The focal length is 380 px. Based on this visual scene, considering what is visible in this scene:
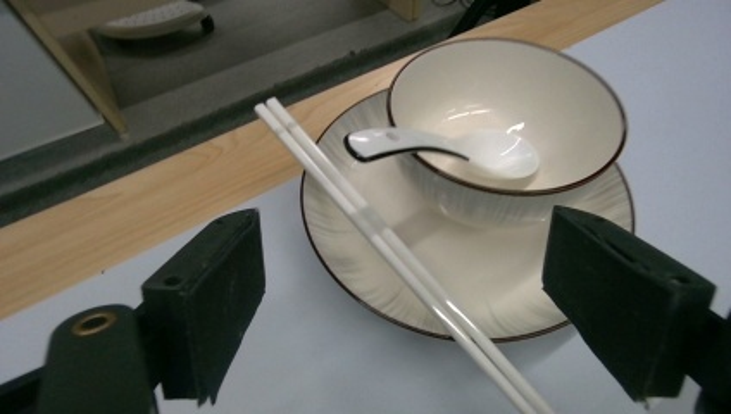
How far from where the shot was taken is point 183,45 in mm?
1499

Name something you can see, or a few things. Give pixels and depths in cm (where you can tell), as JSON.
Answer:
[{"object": "bowl", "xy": [507, 111], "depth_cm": 22.4}, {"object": "saucer", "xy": [481, 285], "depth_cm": 19.9}, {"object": "white spoon", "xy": [466, 149]}]

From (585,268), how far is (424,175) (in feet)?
0.305

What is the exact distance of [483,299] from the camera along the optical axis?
19.4 centimetres

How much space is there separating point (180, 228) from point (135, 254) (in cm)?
3.3

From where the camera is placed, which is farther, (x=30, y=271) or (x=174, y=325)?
(x=30, y=271)

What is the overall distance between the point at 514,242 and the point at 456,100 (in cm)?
8.9

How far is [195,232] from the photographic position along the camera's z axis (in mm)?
238

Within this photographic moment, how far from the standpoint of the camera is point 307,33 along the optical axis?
1.492 m

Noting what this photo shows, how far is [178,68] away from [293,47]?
17.44 inches

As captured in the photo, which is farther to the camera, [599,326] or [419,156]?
[419,156]

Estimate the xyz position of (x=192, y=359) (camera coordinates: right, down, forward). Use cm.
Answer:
(-3.0, 2.7, 6.5)

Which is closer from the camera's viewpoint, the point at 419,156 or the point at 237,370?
the point at 419,156

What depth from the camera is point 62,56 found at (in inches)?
38.54

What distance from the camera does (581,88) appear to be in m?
0.197

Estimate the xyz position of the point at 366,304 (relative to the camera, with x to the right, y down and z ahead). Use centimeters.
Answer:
(0.0, 4.4, 17.2)

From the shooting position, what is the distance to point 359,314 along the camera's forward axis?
0.201 m

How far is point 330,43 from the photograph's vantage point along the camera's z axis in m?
1.443
